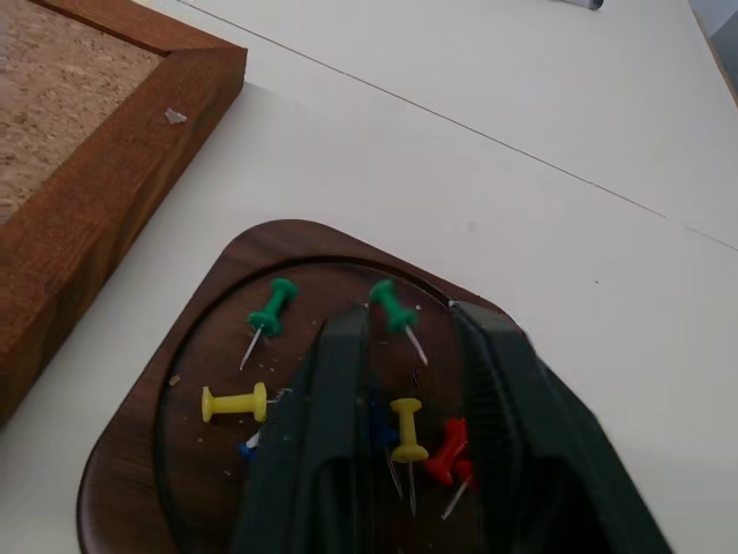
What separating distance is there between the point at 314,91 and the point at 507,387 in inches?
5.76

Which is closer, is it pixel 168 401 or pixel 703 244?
pixel 168 401

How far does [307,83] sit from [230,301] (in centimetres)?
10.6

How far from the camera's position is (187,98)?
0.426 feet

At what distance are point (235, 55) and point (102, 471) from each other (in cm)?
12.6

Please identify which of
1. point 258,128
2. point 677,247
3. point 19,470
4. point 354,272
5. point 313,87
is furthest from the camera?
point 677,247

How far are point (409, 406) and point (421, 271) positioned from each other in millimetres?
42

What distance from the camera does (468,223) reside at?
166 millimetres

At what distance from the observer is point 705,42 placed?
0.363 metres

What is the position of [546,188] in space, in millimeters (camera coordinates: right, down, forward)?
(78, -38, 193)

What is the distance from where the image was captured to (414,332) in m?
0.125

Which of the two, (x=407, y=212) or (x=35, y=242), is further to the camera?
(x=407, y=212)

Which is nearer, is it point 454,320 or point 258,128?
point 454,320

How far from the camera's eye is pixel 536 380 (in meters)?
0.066

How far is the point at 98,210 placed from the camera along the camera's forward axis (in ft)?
0.337

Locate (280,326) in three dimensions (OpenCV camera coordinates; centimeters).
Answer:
(-2.0, 1.2, 11.2)

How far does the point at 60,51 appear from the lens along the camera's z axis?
0.128 meters

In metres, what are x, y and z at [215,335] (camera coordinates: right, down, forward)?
(-0.034, 0.013, 0.104)

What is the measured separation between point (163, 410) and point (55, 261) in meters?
0.038

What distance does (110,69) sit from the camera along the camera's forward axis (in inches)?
5.14

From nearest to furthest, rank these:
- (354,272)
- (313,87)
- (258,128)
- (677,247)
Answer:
(354,272) → (258,128) → (313,87) → (677,247)

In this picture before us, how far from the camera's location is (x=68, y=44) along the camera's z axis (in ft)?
0.429

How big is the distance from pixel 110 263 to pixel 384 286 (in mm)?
70
